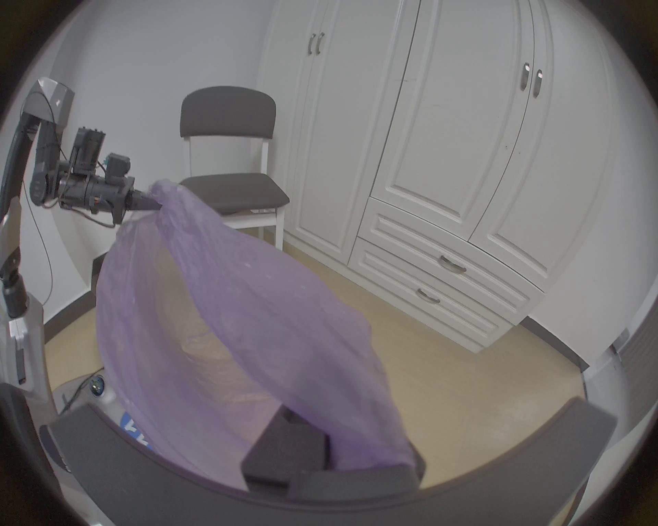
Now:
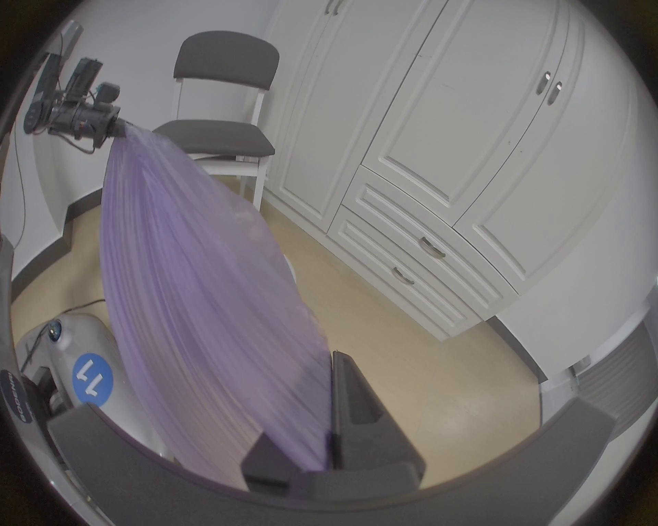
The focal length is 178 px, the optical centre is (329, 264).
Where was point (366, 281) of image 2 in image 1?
[392, 306]
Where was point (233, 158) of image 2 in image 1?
[251, 212]
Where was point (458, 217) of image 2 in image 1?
[471, 231]
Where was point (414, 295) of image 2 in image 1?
[442, 312]
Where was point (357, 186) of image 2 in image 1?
[370, 217]
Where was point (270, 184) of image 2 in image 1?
[287, 226]
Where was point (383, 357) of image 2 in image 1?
[420, 379]
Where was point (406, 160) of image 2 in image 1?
[412, 185]
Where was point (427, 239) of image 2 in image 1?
[445, 257]
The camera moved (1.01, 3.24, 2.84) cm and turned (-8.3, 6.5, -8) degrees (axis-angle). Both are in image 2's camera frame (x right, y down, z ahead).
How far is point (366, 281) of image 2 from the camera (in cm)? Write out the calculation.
In image 1: (392, 306)
Lens distortion: small
Corrected for the turn = (392, 306) rotated by (8.3, -6.5, 8) degrees = (365, 285)
Shift in y = 285 - 281 = 4 px, too small to triangulate
Depth ≈ 86.2 cm
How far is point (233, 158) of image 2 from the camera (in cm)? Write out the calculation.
In image 1: (251, 212)
Lens distortion: too large to triangulate
Depth ≈ 41.6 cm
